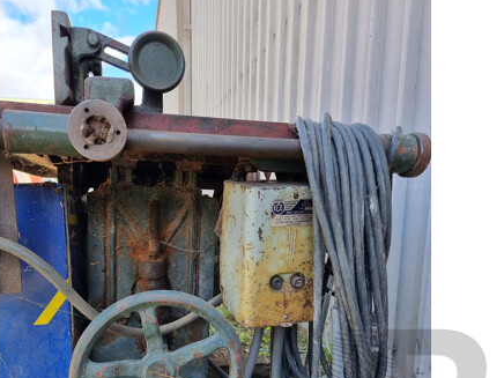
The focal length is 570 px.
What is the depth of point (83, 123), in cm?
95.7
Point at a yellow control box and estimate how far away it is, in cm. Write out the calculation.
Position in the image: (267, 252)
Endpoints: (265, 182), (269, 325)
Apparent span = √((269 − 265)² + (325 − 182)²) = 143 px
Real span ≈ 27.0 cm
Distance = focal length × real span / apparent span = 570 × 27.0 / 143 = 107.6 cm
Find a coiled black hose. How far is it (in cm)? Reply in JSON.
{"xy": [351, 316], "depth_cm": 103.2}
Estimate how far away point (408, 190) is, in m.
1.460
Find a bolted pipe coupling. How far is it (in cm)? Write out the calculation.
Position in the image: (97, 130)
Endpoints: (78, 104), (117, 155)
Apparent span = √((117 − 78)² + (155 − 104)²) = 64 px
Real span ≈ 10.9 cm
Distance = focal length × real span / apparent span = 570 × 10.9 / 64 = 97.1 cm
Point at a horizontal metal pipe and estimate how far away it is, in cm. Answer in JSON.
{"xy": [183, 145], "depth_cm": 100.5}
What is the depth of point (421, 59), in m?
1.374
